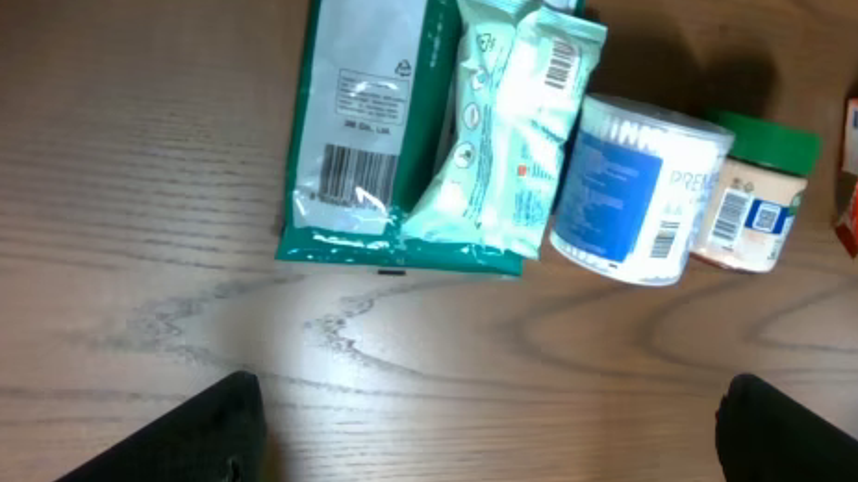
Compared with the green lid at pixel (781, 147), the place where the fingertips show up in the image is lower.
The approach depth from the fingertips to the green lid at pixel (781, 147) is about 23 cm.
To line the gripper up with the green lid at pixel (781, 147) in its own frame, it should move 16 cm right and 5 cm down.
